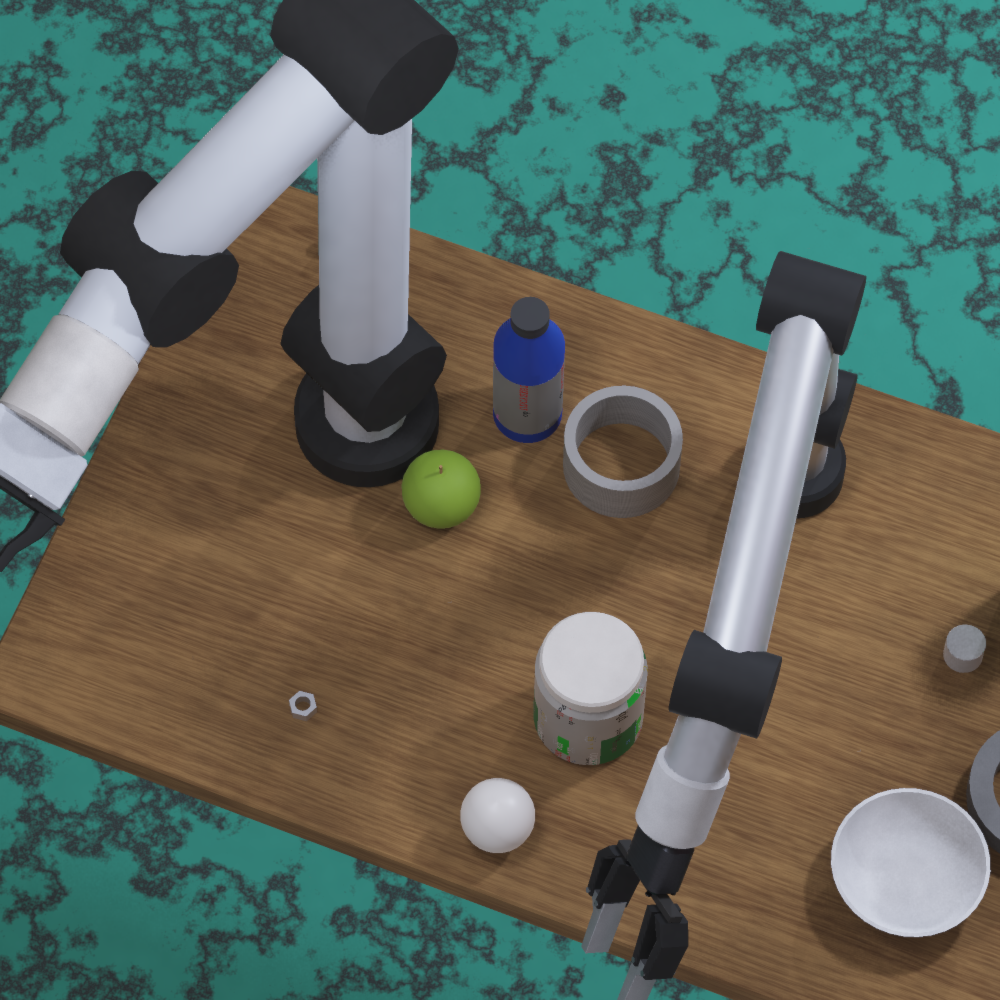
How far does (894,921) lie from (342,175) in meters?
0.710

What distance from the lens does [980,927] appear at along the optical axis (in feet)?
10.239

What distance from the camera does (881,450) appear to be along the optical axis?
3303mm

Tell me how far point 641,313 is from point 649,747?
38.4 centimetres

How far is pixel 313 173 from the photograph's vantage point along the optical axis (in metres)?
4.503

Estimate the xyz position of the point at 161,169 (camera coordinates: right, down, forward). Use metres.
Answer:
(-0.370, -0.361, 4.504)

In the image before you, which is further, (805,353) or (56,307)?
(56,307)

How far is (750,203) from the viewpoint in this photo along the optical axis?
4490 millimetres

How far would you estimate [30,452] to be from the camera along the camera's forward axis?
2923 mm

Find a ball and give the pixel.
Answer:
(497, 815)

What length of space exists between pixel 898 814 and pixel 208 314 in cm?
65.6

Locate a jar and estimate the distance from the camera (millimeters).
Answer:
[589,688], 3086 millimeters

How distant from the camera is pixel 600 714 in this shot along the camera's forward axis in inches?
121.84

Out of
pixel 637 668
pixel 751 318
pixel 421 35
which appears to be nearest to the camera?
pixel 421 35

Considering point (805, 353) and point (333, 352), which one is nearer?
point (805, 353)

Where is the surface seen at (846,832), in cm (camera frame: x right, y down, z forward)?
(26.3, 25.2, 313.0)

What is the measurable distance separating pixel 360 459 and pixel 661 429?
0.242 metres

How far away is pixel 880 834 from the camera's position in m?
3.147

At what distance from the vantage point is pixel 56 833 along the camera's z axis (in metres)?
4.154
